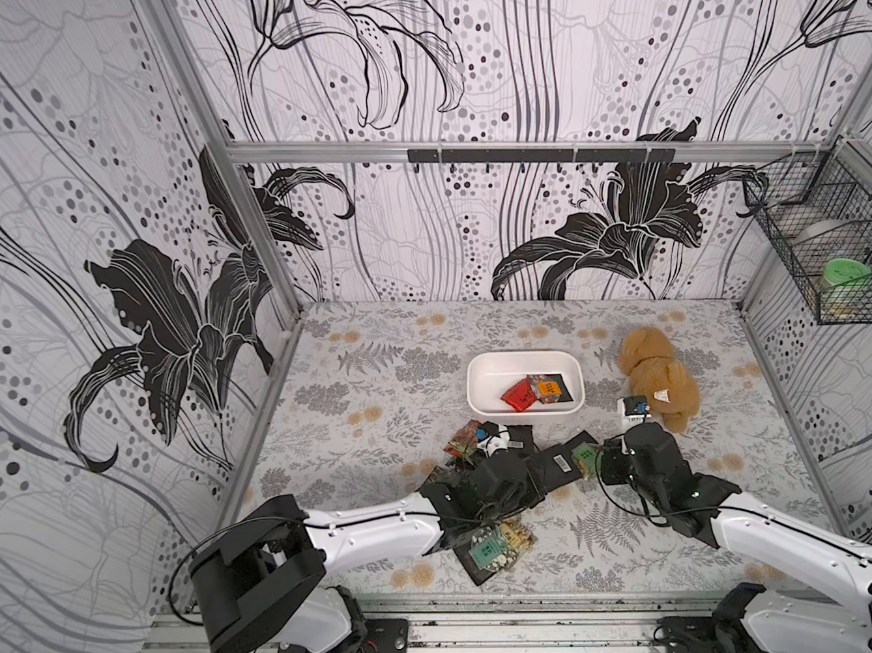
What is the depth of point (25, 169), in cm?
55.5
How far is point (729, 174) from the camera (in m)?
1.003
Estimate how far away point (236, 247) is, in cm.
101.1
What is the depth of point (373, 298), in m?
1.261
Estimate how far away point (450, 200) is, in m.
1.046
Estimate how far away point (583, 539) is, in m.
0.861
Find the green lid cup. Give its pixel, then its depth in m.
(843, 285), 0.729 m
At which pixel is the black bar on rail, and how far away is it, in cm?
(634, 156), 92.5 cm
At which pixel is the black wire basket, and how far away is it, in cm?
(852, 244), 81.1 cm
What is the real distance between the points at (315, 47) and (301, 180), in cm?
27.1
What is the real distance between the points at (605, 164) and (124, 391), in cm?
94.0
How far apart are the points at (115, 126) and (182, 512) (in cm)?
63.3
